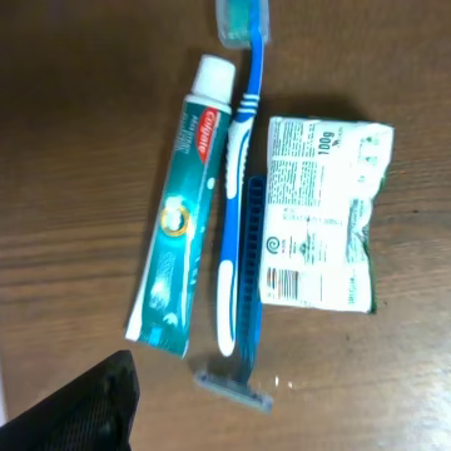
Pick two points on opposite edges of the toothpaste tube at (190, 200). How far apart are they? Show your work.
Actual size ≈ 14.5 cm
Endpoints: (154, 346), (225, 62)
Size in the image = √((225 − 154)² + (346 − 62)²) = 293 px
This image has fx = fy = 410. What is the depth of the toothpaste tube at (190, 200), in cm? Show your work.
Depth = focal length × actual size ÷ size in the image = 410 × 14.5 ÷ 293 = 20.3 cm
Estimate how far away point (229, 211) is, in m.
0.20
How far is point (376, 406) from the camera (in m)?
0.22
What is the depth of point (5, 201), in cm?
21.3
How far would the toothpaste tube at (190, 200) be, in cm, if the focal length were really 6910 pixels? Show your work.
Depth = focal length × actual size ÷ size in the image = 6910 × 14.5 ÷ 293 = 342.0 cm
